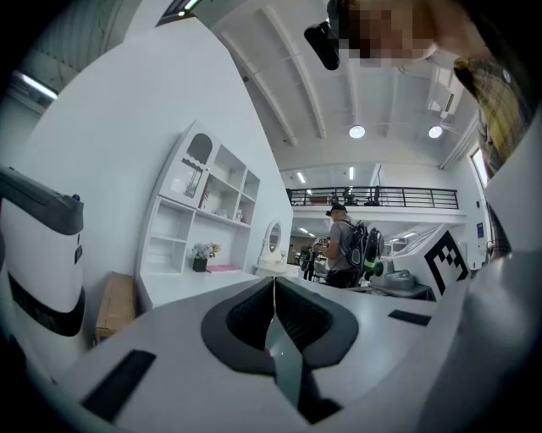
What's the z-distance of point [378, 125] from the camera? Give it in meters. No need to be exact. 3.68 meters
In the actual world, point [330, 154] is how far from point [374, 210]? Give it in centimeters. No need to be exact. 305 centimeters
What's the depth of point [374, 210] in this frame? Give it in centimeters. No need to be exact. 376 centimeters
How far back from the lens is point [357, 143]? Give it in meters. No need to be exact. 4.63 meters
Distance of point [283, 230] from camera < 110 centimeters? no
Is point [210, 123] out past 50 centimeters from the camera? yes
